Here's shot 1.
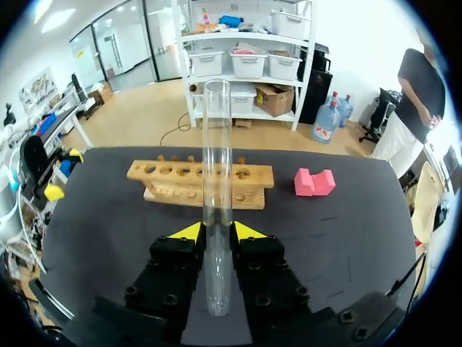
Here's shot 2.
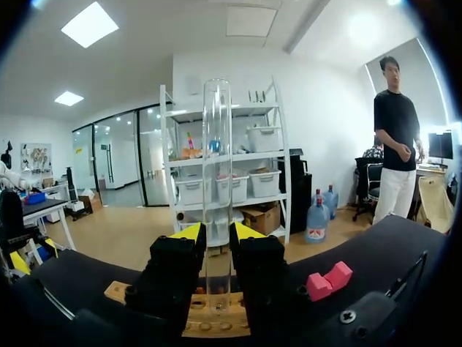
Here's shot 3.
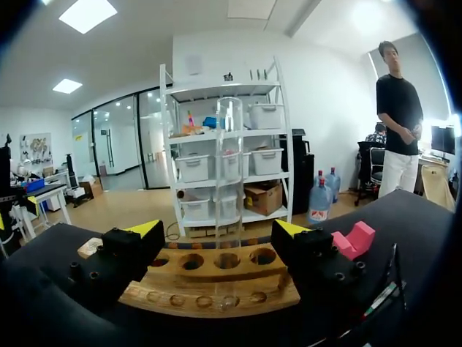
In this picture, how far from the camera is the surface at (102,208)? About 210 cm
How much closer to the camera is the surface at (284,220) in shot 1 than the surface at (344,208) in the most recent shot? 134 cm
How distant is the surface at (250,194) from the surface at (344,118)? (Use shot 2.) About 195 cm
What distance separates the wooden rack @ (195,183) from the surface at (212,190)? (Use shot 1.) About 13 cm
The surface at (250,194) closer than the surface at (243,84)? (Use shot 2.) Yes
